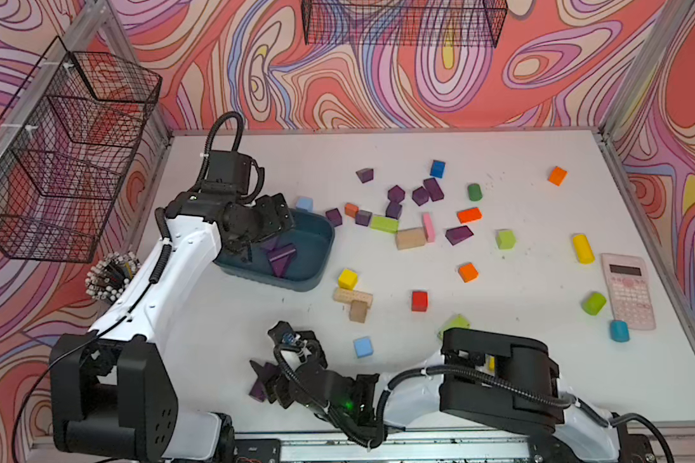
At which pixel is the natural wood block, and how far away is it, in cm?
(406, 239), 101.0 cm
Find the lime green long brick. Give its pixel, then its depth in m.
(386, 224), 1.043 m
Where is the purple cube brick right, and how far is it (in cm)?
(435, 191), 109.6 cm
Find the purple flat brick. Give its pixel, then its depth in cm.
(455, 235), 101.8 cm
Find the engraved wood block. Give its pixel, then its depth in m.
(344, 295), 0.922 m
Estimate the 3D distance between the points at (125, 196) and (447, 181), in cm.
76.1
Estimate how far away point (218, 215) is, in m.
0.582
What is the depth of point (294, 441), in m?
0.780
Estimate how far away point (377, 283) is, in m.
0.953
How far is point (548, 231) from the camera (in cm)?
101.7
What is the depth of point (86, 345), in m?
0.420
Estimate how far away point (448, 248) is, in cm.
101.2
